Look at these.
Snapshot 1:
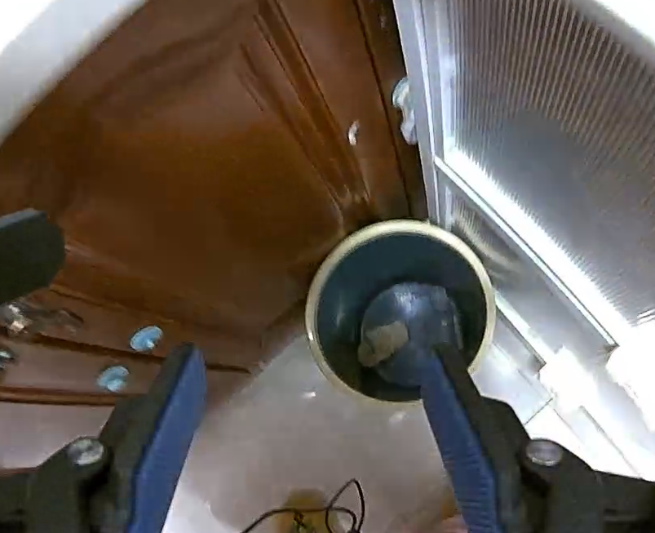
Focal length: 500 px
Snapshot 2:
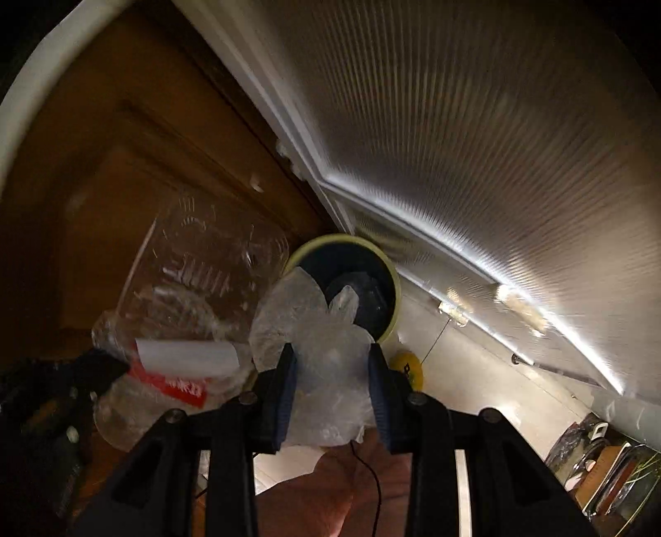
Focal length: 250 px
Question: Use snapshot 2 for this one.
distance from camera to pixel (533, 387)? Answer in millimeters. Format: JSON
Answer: {"result_mm": 532}

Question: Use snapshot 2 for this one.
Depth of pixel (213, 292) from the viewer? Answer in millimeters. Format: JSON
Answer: {"result_mm": 337}

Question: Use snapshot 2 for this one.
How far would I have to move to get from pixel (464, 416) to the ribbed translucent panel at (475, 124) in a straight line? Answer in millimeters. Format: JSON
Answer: {"result_mm": 125}

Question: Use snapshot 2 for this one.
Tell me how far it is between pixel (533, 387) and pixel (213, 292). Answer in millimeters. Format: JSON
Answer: {"result_mm": 861}

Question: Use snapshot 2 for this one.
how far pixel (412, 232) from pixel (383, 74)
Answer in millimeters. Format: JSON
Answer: {"result_mm": 185}

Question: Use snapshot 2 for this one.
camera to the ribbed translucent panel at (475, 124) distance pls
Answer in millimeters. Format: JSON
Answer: {"result_mm": 90}

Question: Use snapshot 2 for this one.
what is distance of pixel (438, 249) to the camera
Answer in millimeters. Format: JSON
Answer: {"result_mm": 255}

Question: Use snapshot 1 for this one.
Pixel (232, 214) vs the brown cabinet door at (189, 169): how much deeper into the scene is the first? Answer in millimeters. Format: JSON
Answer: {"result_mm": 90}

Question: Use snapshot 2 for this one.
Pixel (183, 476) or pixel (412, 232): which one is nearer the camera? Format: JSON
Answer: {"result": "pixel (183, 476)"}

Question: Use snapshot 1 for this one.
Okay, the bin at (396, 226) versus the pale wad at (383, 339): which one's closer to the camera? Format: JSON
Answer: {"result": "bin"}

